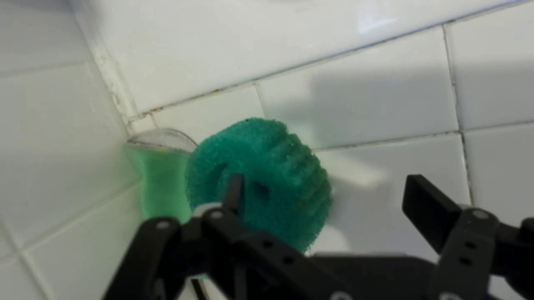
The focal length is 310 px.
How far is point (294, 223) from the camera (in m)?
0.172
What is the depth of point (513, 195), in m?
0.160
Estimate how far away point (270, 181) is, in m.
0.172
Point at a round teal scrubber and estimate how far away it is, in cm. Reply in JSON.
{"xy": [253, 149], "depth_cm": 17.1}
